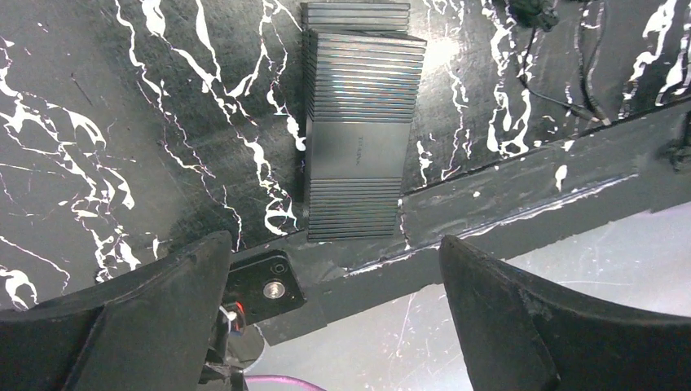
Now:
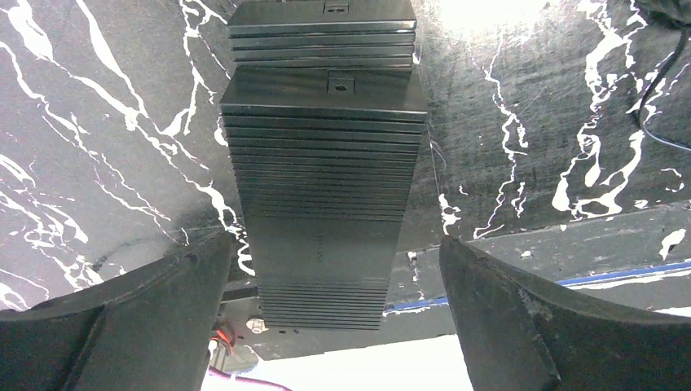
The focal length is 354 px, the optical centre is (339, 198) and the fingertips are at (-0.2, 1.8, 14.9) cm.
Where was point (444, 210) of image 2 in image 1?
[421, 155]
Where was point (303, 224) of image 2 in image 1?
[352, 127]
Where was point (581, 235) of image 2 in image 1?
[508, 174]
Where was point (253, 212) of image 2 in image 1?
[319, 118]
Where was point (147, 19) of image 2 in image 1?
[239, 8]
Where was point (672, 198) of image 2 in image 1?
[553, 138]
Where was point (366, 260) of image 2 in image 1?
[390, 159]
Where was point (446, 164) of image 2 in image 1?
[421, 115]
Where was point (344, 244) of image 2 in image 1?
[376, 144]
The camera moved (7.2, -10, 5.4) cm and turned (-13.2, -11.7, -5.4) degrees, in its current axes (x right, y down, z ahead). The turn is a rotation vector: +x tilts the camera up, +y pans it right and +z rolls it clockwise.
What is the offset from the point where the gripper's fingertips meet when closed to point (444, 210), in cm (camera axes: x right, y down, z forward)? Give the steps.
In image 1: (421, 155)
Lens distortion: small
Corrected for the turn = (421, 155) rotated by (13.2, 11.7, 5.4) degrees = (518, 74)
Shift in y = 74 - 210 = -136 px
Pixels from centre = 74 - 198 = -124 px
Depth = (focal length × move down - pixels from centre × move ahead) / shift = (354 × (-10) - (-124) × 5.4) / (-136) = (-3540 - (-669.6)) / (-136) = -2870.4 / (-136) = 21.1 cm
Right of the camera = (x - centre x) × depth / focal length = (444 - 339) × 21.1 / 354 = 6.3 cm
Down from the camera = (y - centre y) × depth / focal length = (210 - 198) × 21.1 / 354 = 0.7 cm
From the fingertips = (right, down, depth) - fingertips = (6.3, 0.7, 21.1) - (-0.2, 1.8, 14.9) = (6.5, -1.1, 6.2) cm
Between the fingers? no
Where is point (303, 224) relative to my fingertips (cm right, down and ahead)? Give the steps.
In image 1: (352, 127)
Lens distortion: small
Corrected for the turn = (352, 127) rotated by (13.2, 11.7, 5.4) degrees = (442, 38)
Shift in y = 38 - 224 = -186 px
Pixels from centre = 38 - 198 = -160 px
Depth = (focal length × move down - pixels from centre × move ahead) / shift = (354 × (-10) - (-160) × 5.4) / (-186) = (-3540 - (-864)) / (-186) = -2676 / (-186) = 14.4 cm
Right of the camera = (x - centre x) × depth / focal length = (303 - 339) × 14.4 / 354 = -1.5 cm
Down from the camera = (y - centre y) × depth / focal length = (224 - 198) × 14.4 / 354 = 1.1 cm
From the fingertips = (right, down, depth) - fingertips = (-1.5, 1.1, 14.4) - (-0.2, 1.8, 14.9) = (-1.3, -0.7, -0.5) cm
Between the fingers? yes
